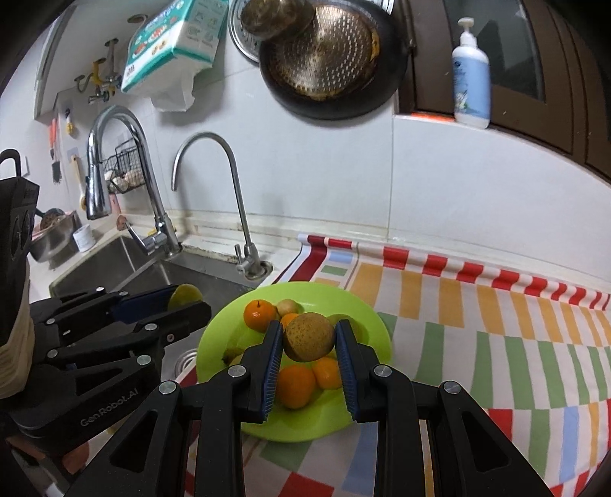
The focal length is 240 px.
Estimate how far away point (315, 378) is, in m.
0.202
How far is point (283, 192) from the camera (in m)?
0.422
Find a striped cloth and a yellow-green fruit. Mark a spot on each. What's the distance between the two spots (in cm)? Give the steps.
Striped cloth: pixel (493, 327), depth ≈ 24.8 cm
Yellow-green fruit: pixel (308, 338), depth ≈ 10.1 cm
Offset across the image ≈ 26.7 cm
Depth offset = 24.8 - 10.1 = 14.7 cm
Straight-line distance = √(offset across the image² + depth offset²) = √(26.7² + 14.7²) = 30.5 cm
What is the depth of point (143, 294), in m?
0.133
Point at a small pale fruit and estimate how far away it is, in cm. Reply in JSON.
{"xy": [287, 306], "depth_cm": 28.9}
